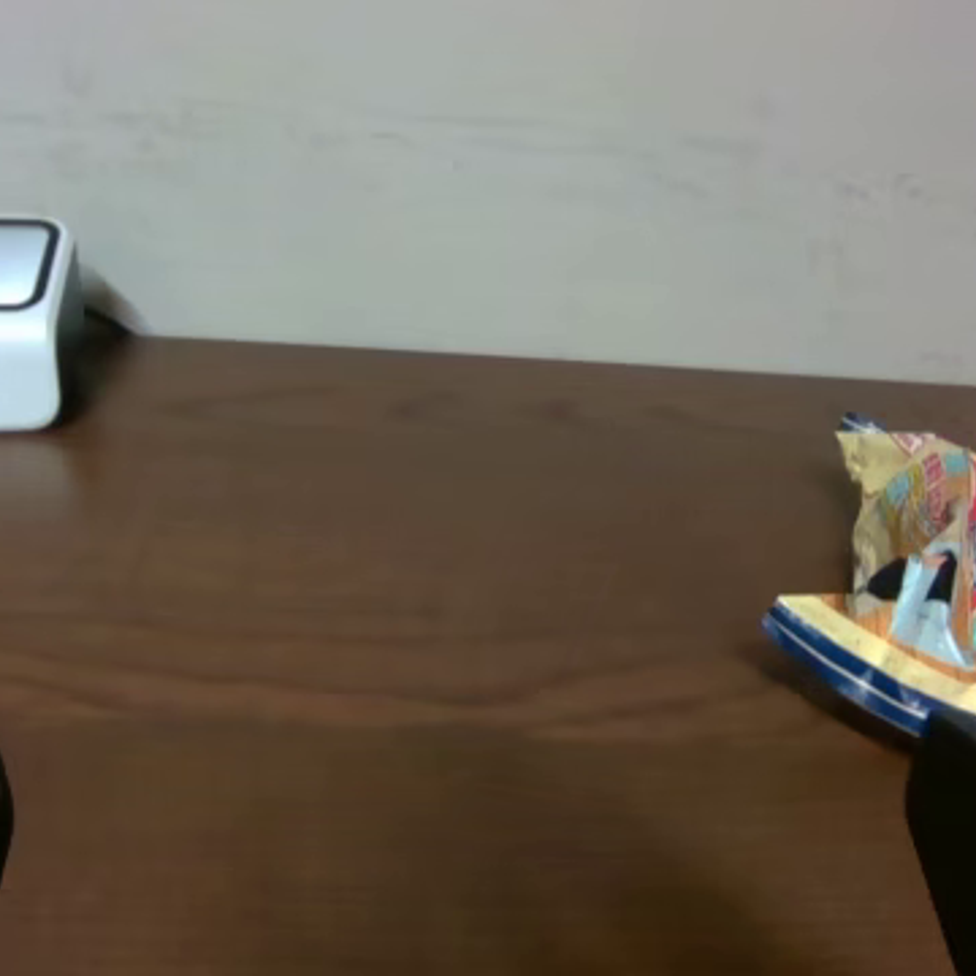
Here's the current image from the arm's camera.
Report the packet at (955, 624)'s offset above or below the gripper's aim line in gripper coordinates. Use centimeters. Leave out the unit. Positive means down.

+10.8

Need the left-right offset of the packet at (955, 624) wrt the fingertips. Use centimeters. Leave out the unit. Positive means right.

+18.6

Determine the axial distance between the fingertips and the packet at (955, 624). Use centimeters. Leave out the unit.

19.9

